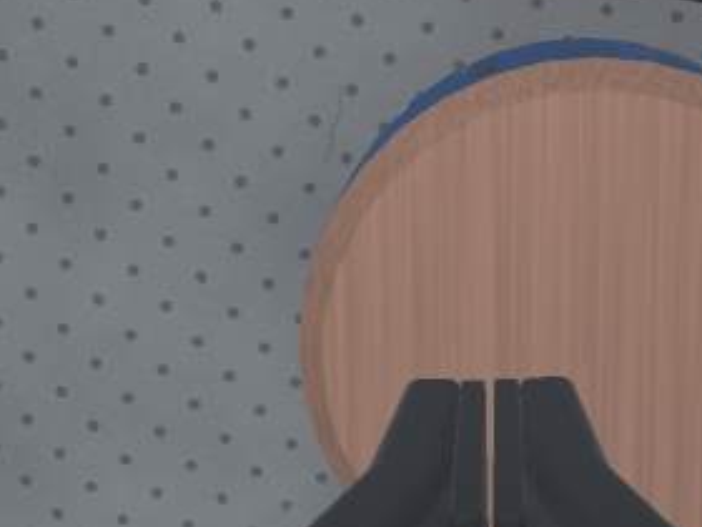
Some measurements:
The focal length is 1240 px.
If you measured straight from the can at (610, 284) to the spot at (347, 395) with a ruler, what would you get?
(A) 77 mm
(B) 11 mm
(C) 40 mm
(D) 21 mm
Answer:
(C) 40 mm
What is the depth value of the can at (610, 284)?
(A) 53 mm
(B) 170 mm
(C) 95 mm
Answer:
(B) 170 mm
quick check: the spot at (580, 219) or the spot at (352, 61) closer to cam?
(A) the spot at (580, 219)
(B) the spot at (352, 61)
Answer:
(A) the spot at (580, 219)
